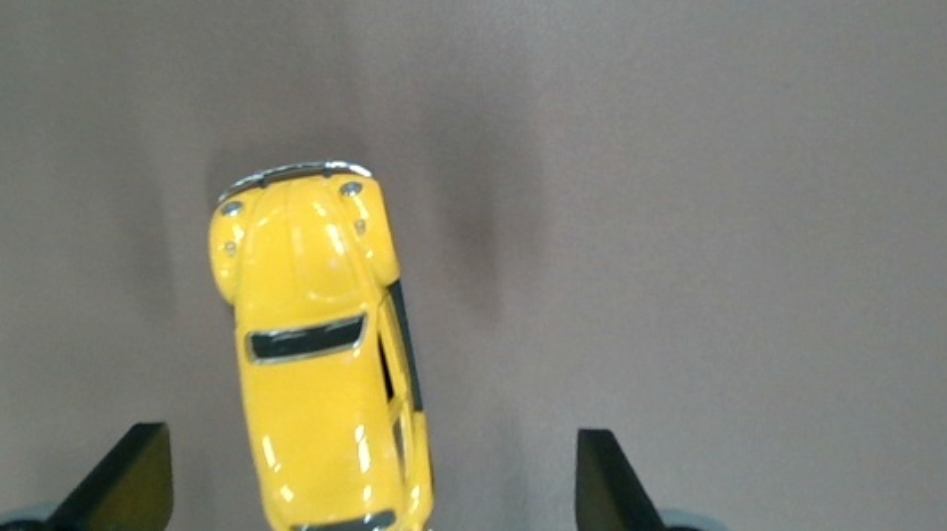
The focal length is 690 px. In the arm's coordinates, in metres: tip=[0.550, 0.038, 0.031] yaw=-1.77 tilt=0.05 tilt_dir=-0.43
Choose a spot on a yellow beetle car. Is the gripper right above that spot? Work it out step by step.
Yellow beetle car: pixel (304, 259)
Going straight down, the gripper lands at: (379, 442)
Error right in the picture: about -0.017 m
Error up in the picture: about 0.044 m
Picture right, in the arm's axes = (cos(yaw), sin(yaw)) = (cos(-1.77), sin(-1.77)) = (-0.198, -0.980)
Picture up, in the arm's axes = (-sin(yaw), cos(yaw)) = (0.980, -0.198)
Move = error right * picture right + error up * picture up = -0.017 * (-0.198, -0.980) + 0.044 * (0.980, -0.198) = (0.046, 0.008) m
Target = tip + move = (0.550, 0.038) + (0.046, 0.008) = (0.596, 0.046) m
Length of the move = sqrt(0.046^2 + 0.008^2) = 0.047 m
Lined up (within 0.02 m)? 0.047 >= 0.02, so no
